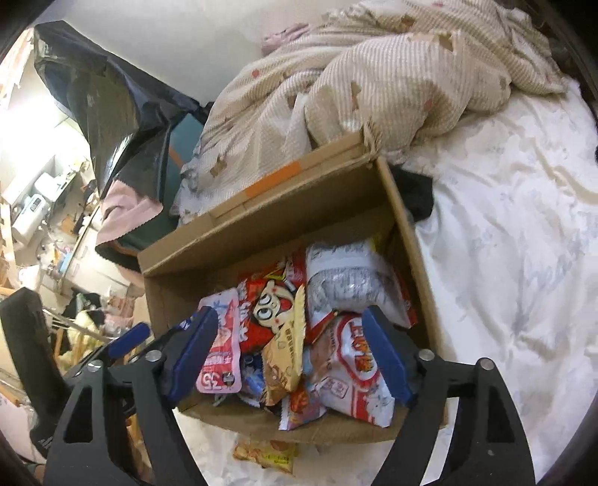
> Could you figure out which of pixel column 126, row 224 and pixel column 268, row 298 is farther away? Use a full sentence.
Between pixel column 268, row 298 and pixel column 126, row 224, the one that lies farther from the camera is pixel column 126, row 224.
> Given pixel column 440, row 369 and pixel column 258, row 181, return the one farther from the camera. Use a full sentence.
As for pixel column 440, row 369 and pixel column 258, row 181, the farther away is pixel column 258, row 181.
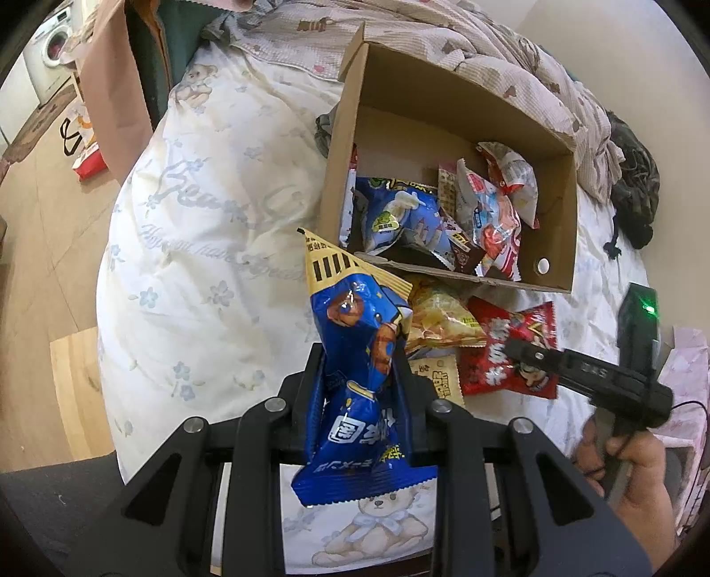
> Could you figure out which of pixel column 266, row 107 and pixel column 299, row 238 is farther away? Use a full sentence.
Between pixel column 299, row 238 and pixel column 266, row 107, the one that lies farther from the camera is pixel column 266, row 107.
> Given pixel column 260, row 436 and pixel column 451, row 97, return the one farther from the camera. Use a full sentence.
As for pixel column 260, row 436 and pixel column 451, row 97, the farther away is pixel column 451, row 97.
